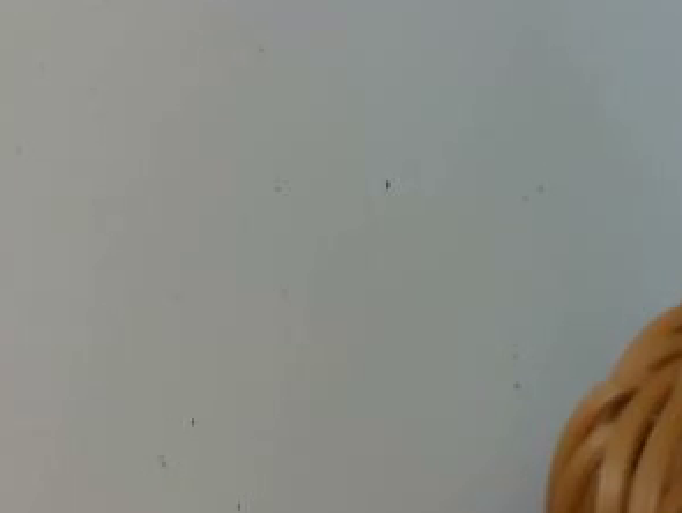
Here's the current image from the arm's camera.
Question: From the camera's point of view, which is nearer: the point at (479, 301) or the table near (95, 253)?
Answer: the table near (95, 253)

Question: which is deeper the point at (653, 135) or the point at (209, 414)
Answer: the point at (653, 135)

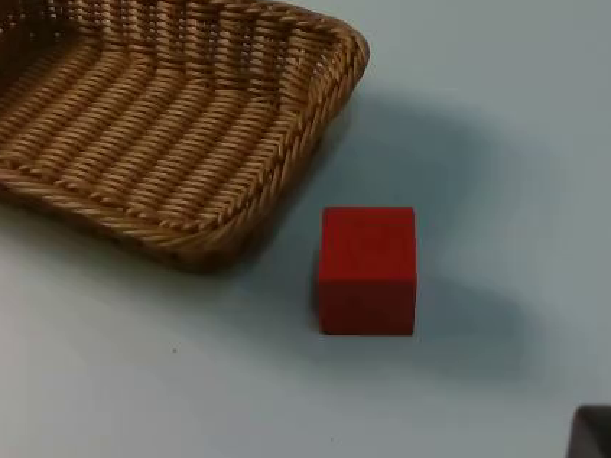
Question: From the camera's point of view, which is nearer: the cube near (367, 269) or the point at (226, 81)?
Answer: the cube near (367, 269)

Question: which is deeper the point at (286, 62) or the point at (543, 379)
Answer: the point at (286, 62)

